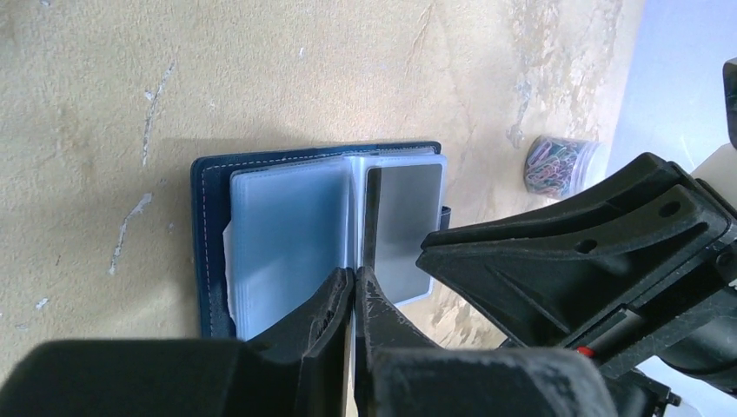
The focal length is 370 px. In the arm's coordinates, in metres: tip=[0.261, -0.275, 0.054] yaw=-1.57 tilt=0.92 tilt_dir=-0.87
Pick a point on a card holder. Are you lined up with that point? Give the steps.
Card holder: pixel (213, 168)
Spot straight below the gripper: (306, 252)
Error right in the picture ≈ -0.035 m
Error up in the picture ≈ 0.042 m
Picture right, in the arm's axes = (cos(yaw), sin(yaw)) = (cos(-1.57), sin(-1.57)) = (0.001, -1.000)
Picture up, in the arm's axes = (-sin(yaw), cos(yaw)) = (1.000, 0.001)
Move = error right × picture right + error up × picture up = -0.035 × (0.001, -1.000) + 0.042 × (1.000, 0.001) = (0.042, 0.035) m
Goal = tip + move = (0.261, -0.275) + (0.042, 0.035) = (0.303, -0.240) m
Length of the move = √(0.042² + 0.035²) = 0.055 m
Lined up (within 0.02 m)? 0.055 ≥ 0.02, so no
